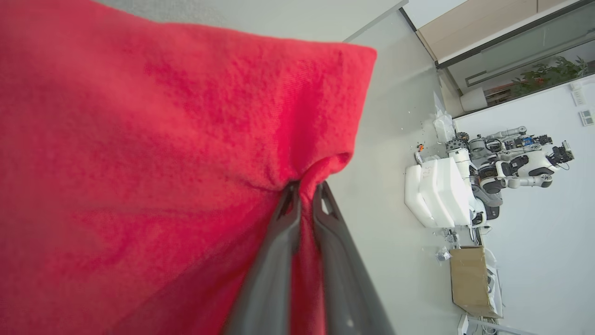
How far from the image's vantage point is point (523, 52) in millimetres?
3085

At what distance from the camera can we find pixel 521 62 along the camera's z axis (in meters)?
3.169

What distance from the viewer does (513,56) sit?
3.166 metres

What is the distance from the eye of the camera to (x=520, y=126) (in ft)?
8.579

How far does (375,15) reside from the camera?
2.069 feet

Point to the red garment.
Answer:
(139, 139)
